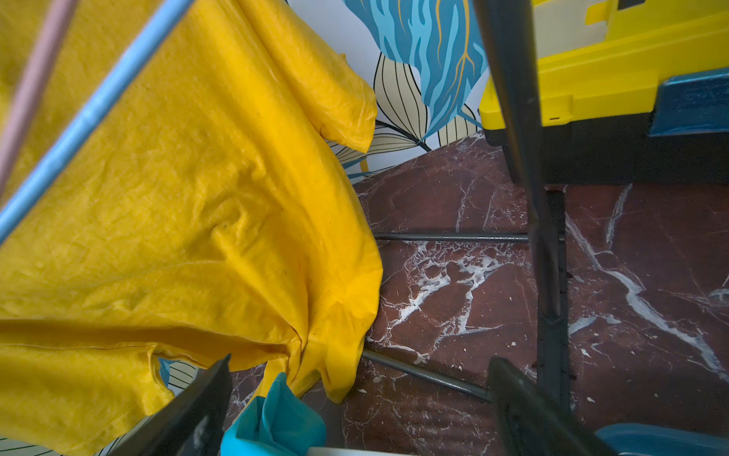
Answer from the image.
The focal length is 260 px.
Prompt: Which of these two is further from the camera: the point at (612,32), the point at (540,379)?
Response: The point at (540,379) lies farther out.

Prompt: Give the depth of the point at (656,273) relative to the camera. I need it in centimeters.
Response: It's roughly 28.1 cm from the lens.

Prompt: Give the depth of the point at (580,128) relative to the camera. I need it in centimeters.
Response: I'd estimate 27.4 cm.

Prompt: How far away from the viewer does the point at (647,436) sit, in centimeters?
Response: I'd estimate 19.8 cm.

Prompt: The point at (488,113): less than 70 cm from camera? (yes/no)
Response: yes

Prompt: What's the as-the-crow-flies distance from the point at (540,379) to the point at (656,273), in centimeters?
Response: Approximately 16.1 cm.

